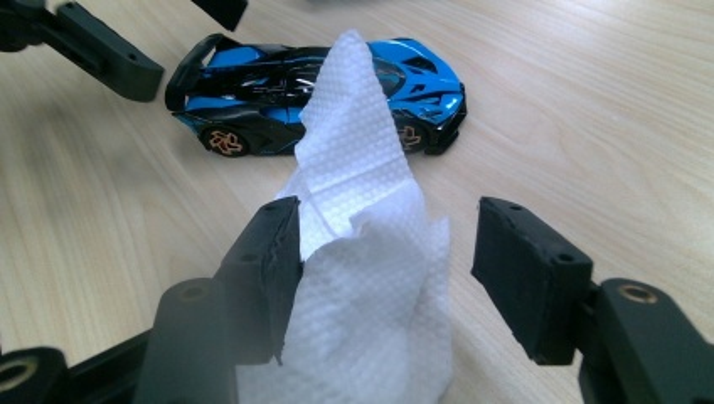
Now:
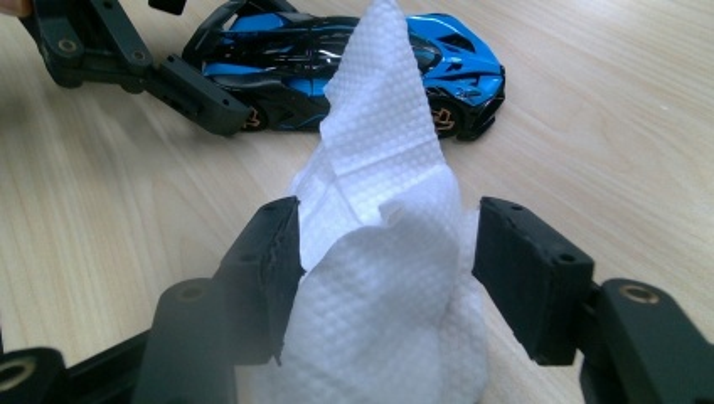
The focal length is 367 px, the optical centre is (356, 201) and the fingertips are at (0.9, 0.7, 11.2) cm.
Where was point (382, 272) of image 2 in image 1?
[354, 279]
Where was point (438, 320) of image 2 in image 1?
[407, 321]
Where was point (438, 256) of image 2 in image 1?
[405, 263]
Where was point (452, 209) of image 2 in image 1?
[417, 218]
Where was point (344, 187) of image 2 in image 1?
[318, 204]
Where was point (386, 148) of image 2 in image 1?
[356, 167]
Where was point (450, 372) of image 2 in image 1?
[418, 369]
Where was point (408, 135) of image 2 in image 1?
[376, 154]
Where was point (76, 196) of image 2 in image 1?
[72, 223]
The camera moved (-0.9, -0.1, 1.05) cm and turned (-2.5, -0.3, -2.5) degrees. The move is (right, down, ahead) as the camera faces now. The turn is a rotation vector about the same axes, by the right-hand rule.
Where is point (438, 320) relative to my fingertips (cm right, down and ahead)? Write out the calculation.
Match in image 1: (407, 321)
Lens distortion: small
Corrected for the turn = (407, 321) rotated by (2.5, 0.3, 2.5) degrees = (403, 306)
Shift in x = 403 - 438 = -35 px
Pixels from centre = 403 - 356 = 47 px
Depth = (focal length * move right - pixels from centre * move ahead) / shift = (367 * (-0.9) - 47 * 1.05) / (-35) = (-330.3 - 49.35) / (-35) = -379.65 / (-35) = 10.8 cm
Right of the camera = (x - centre x) * depth / focal length = (438 - 356) * 10.8 / 367 = 2.4 cm
Down from the camera = (y - centre y) * depth / focal length = (320 - 201) * 10.8 / 367 = 3.5 cm
Offset = (right, down, depth) - fingertips = (2.4, 3.5, 10.8) - (0.9, 0.7, 11.2) = (1.5, 2.8, -0.4) cm
Between the fingers? no
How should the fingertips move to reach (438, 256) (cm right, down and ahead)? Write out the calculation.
Match in image 1: (405, 263)
Lens distortion: small
Corrected for the turn = (405, 263) rotated by (2.5, 0.3, 2.5) degrees = (404, 249)
Shift in x = 404 - 438 = -34 px
Pixels from centre = 404 - 356 = 48 px
Depth = (focal length * move right - pixels from centre * move ahead) / shift = (367 * (-0.9) - 48 * 1.05) / (-34) = (-330.3 - 50.4) / (-34) = -380.7 / (-34) = 11.2 cm
Right of the camera = (x - centre x) * depth / focal length = (438 - 356) * 11.2 / 367 = 2.5 cm
Down from the camera = (y - centre y) * depth / focal length = (256 - 201) * 11.2 / 367 = 1.7 cm
Offset = (right, down, depth) - fingertips = (2.5, 1.7, 11.2) - (0.9, 0.7, 11.2) = (1.6, 1.0, 0.0) cm
Between the fingers? yes
